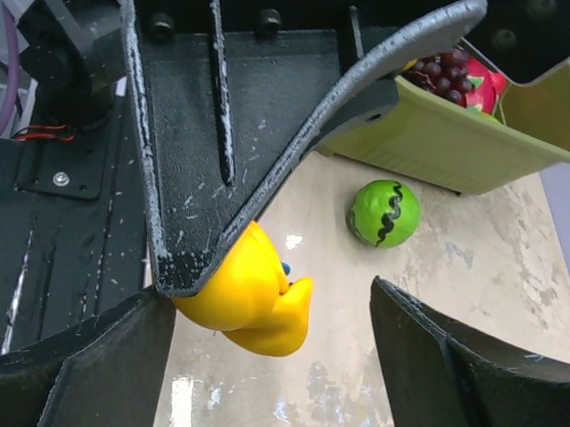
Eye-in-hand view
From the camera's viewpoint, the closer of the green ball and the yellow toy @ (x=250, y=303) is the yellow toy.
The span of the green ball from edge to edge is 3.1 inches.
